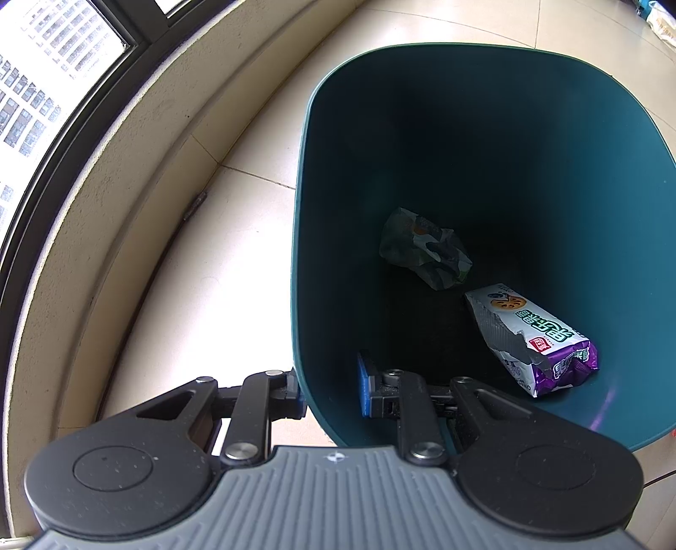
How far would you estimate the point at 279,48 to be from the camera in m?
0.49

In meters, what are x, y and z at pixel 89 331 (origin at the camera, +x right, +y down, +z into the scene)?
(-0.410, 0.083, 0.399)

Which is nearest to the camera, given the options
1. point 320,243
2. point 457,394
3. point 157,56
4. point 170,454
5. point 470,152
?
point 170,454

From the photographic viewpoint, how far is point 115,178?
1.192 ft

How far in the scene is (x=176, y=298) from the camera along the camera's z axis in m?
0.45

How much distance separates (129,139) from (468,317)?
51.6cm

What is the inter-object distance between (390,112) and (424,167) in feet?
0.26

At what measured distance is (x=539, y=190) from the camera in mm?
233

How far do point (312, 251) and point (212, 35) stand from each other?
50.6 cm

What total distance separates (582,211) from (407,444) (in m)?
0.25

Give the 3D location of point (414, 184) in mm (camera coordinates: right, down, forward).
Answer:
(70, -86, 264)

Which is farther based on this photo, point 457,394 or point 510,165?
point 510,165

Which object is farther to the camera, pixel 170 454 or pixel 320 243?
pixel 320 243

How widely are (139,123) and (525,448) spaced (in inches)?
20.80

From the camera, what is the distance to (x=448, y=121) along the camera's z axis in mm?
194

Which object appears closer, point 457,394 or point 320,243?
point 457,394

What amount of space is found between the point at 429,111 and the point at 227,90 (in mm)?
430

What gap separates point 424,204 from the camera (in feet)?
0.96

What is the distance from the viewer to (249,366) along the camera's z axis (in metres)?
0.40

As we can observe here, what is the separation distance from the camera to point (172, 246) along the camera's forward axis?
1.588 ft

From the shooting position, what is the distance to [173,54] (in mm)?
354

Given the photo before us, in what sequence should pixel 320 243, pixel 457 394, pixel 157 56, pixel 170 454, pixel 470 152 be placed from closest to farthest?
pixel 170 454 < pixel 457 394 < pixel 320 243 < pixel 470 152 < pixel 157 56

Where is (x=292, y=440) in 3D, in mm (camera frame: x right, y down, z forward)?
(-54, 196, 353)
